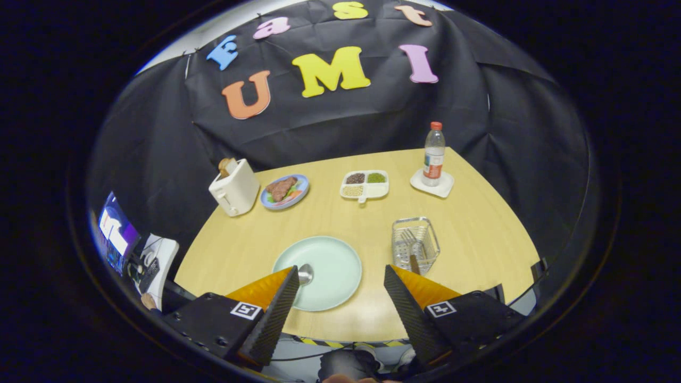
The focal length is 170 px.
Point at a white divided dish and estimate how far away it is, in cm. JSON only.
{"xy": [365, 185], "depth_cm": 55.1}
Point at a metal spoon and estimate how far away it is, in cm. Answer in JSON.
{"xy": [305, 274], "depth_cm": 31.7}
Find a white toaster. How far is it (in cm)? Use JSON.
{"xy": [234, 188], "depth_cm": 48.7}
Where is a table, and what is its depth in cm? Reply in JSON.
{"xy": [479, 234], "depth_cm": 31.4}
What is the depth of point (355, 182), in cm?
58.0
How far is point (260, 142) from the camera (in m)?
0.84
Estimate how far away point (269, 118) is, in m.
0.76
